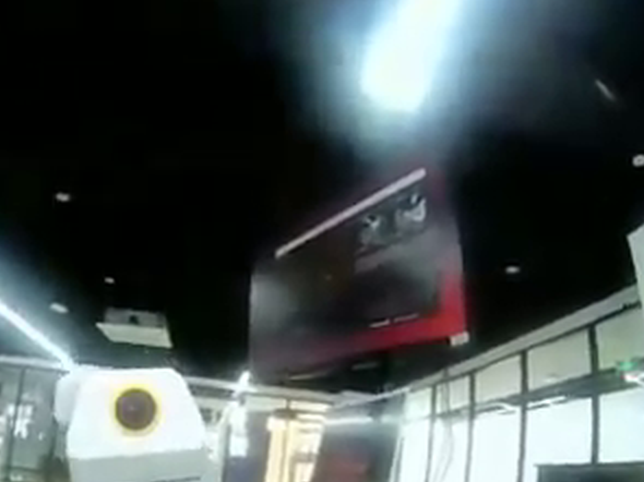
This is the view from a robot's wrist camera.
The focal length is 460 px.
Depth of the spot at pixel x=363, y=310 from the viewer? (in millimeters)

822 mm

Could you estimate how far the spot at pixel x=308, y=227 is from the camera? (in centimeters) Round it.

104 cm

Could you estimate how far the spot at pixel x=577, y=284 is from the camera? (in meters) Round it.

3.55 m

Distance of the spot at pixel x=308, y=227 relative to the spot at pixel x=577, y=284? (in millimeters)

3366 mm

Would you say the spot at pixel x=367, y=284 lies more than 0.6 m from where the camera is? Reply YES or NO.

YES

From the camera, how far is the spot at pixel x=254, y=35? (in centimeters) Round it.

197 cm

